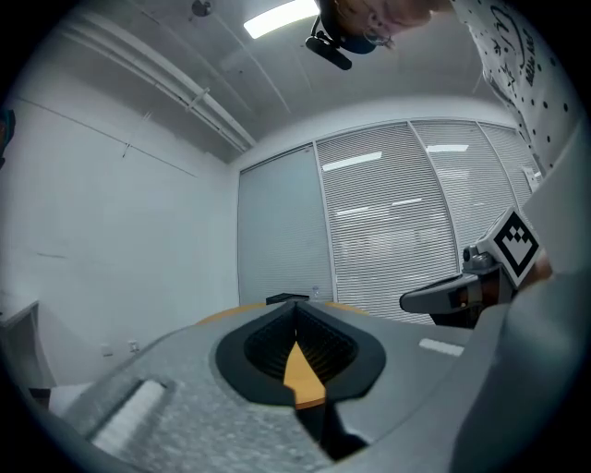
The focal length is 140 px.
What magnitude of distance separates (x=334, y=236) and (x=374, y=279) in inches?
19.99

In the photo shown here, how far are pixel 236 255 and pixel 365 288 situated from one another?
4.689 feet

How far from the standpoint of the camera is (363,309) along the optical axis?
1.025 m

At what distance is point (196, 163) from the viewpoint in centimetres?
147.8

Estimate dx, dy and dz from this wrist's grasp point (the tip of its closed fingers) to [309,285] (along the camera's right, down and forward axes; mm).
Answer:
(123, 416, 1125)

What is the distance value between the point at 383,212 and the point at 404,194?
0.881 ft

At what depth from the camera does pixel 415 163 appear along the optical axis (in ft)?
3.308

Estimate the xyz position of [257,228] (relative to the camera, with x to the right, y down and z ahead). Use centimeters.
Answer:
(-44.4, -6.6, 157.0)

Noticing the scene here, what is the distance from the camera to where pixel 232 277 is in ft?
5.087

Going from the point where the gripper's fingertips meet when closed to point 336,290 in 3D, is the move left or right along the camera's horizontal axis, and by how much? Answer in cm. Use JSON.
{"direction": "right", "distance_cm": 34.6}

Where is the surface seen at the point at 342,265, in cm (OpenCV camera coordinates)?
(40.4, 27.2, 115.6)

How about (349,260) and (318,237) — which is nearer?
(349,260)

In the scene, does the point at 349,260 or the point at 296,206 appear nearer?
the point at 349,260

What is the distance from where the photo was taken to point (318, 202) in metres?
1.339

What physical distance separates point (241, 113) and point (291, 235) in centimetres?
227.1

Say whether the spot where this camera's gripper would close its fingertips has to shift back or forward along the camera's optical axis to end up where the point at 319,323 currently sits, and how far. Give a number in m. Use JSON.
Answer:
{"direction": "back", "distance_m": 0.037}

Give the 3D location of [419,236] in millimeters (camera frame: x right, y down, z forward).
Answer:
(1039, 14, 934)

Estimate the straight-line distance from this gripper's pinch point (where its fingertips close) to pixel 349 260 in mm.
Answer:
1141

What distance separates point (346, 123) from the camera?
1.340 m

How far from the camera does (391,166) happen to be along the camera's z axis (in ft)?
3.605

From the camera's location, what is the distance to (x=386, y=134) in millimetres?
1148

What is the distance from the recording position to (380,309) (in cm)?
96.8

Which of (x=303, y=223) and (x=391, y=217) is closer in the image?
(x=391, y=217)

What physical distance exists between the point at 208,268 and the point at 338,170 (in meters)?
1.793

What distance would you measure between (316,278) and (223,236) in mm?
1326
